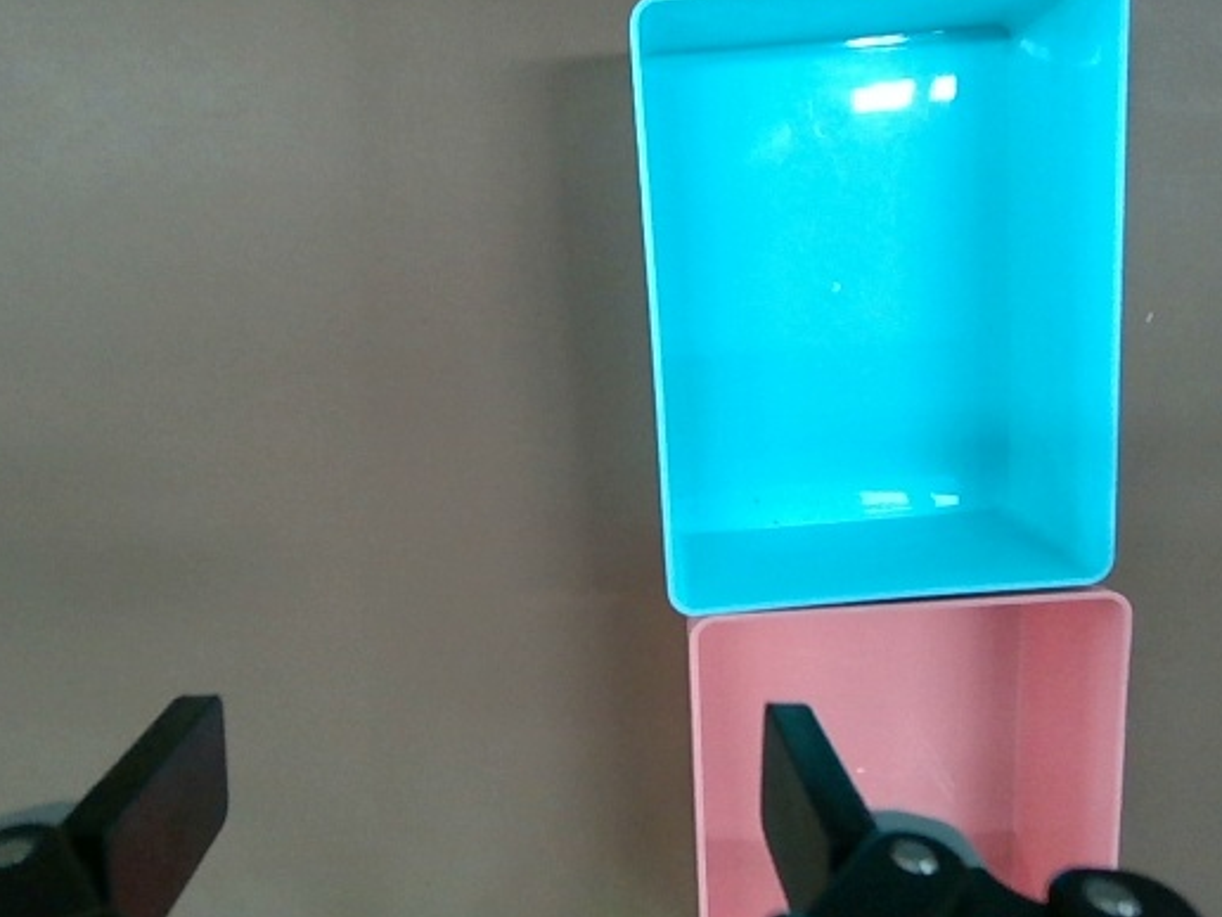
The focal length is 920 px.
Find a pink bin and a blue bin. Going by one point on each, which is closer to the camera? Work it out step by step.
Pink bin: pixel (969, 712), depth ≈ 61.1 cm
Blue bin: pixel (884, 155), depth ≈ 55.3 cm
Comparison: 55.3 < 61.1
Answer: blue bin
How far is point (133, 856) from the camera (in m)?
0.118
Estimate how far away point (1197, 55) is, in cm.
54.0
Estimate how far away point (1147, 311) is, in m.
0.566
